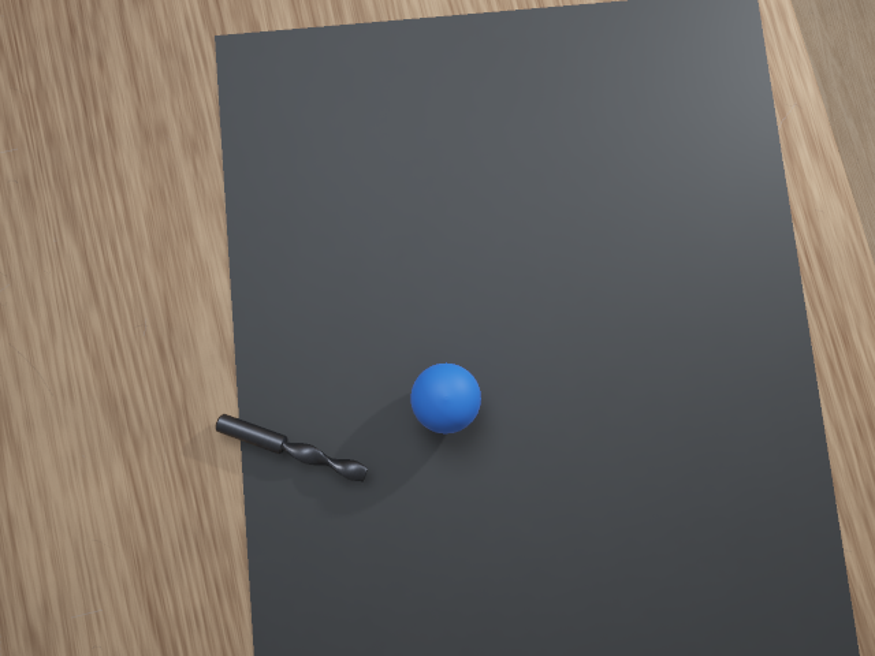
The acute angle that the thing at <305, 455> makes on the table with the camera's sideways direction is 19 degrees.
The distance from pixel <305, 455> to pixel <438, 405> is 88 mm.
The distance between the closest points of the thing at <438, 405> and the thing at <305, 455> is 41 mm.
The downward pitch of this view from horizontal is 84 degrees.
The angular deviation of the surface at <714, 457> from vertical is 90 degrees.
